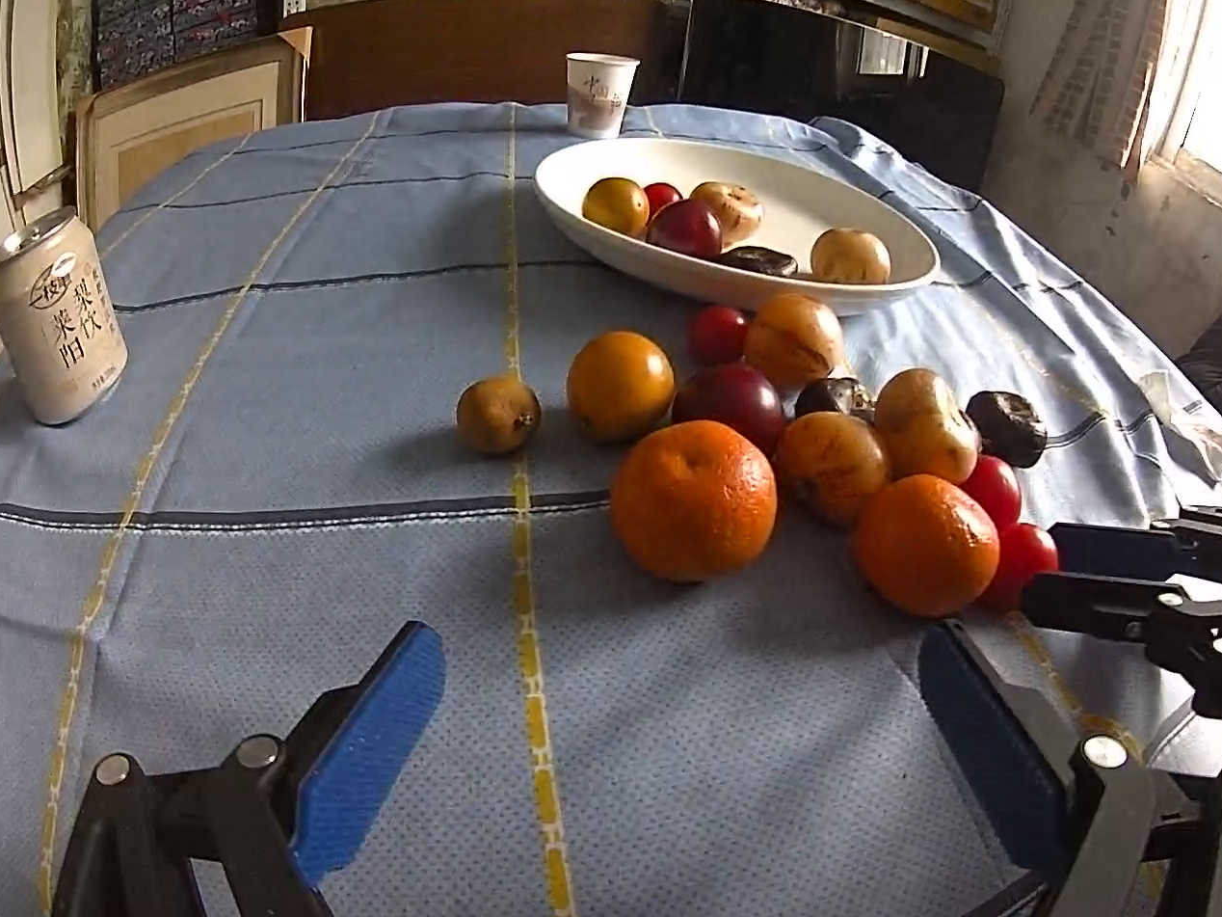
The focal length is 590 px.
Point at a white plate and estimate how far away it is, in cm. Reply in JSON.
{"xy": [804, 201], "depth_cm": 42.0}
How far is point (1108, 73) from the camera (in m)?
0.957
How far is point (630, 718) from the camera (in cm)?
13.9
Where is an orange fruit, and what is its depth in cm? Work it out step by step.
Position in the image: (691, 497)
Edge pixels: (613, 527), (773, 474)
Size in pixels = √((773 − 613)² + (527 − 474)²) = 169 px
Physical size ≈ 4.6 cm
Distance from the camera = focal length × physical size / size in pixels = 590 × 4.6 / 169 = 16.1 cm
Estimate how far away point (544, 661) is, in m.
0.148
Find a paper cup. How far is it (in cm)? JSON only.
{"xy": [595, 79], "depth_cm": 47.1}
